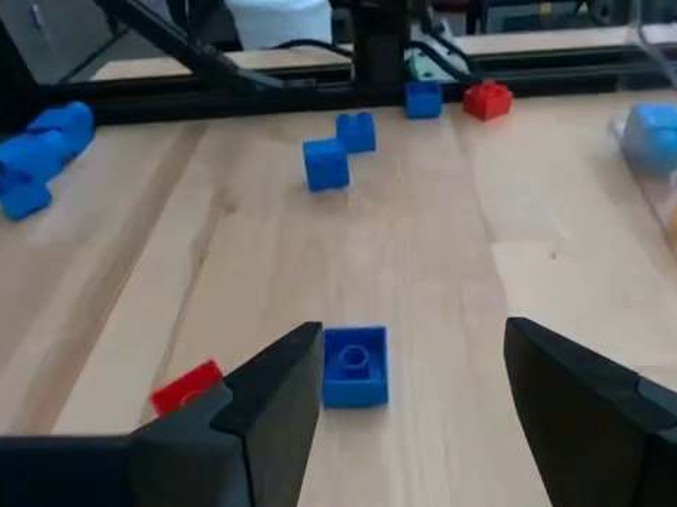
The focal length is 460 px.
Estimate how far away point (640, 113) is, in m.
0.349
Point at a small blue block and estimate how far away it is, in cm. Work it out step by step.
Position in the image: (354, 366)
Endpoints: (356, 327), (356, 407)
Size in pixels = 407 - 327 = 80 px
True size ~ 3.7 cm
Distance from the camera = focal length * true size / size in pixels = 460 * 3.7 / 80 = 21.3 cm
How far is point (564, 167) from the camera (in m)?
0.363
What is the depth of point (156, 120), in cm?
46.4
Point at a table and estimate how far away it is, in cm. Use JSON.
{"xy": [199, 272], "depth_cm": 30.0}
